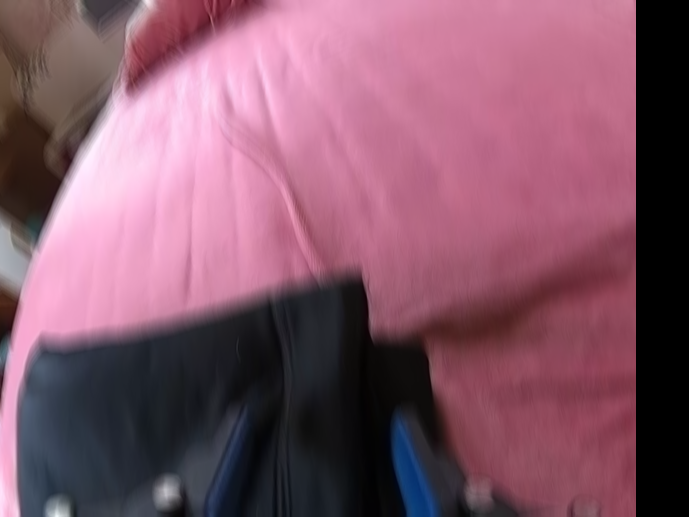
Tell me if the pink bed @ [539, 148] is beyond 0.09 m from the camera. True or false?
true
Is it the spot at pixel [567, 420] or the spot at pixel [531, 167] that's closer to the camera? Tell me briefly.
The spot at pixel [567, 420] is in front.
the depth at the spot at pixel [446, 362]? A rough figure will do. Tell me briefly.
The depth is 0.17 m.
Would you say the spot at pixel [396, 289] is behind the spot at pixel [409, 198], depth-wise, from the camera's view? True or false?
false
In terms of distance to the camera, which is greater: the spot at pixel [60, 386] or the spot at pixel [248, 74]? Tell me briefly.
The more distant is the spot at pixel [248, 74].
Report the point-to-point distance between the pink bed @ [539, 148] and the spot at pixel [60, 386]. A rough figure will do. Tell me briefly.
Somewhere around 0.34 m.
